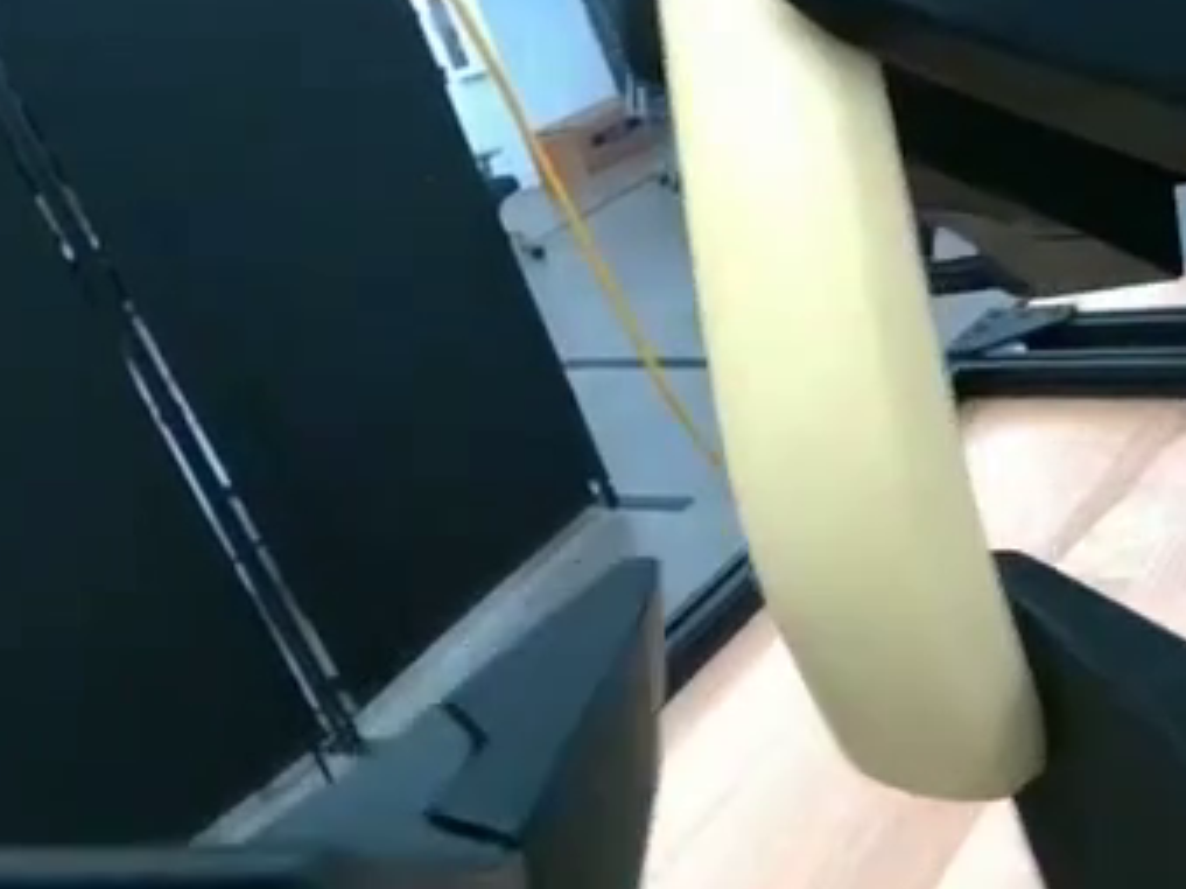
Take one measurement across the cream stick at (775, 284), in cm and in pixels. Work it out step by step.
Physical size ≈ 1.7 cm
Edge pixels: (697, 304), (917, 250)
Size in the image = √((917 - 697)² + (304 - 250)²) = 227 px
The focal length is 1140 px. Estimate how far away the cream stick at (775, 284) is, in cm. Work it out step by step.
Depth = focal length · physical size / size in the image = 1140 · 1.7 / 227 = 8.5 cm
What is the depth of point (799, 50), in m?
0.08
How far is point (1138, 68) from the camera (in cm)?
9.1
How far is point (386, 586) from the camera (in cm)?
211.2
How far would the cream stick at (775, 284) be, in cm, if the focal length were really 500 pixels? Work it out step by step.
Depth = focal length · physical size / size in the image = 500 · 1.7 / 227 = 3.7 cm
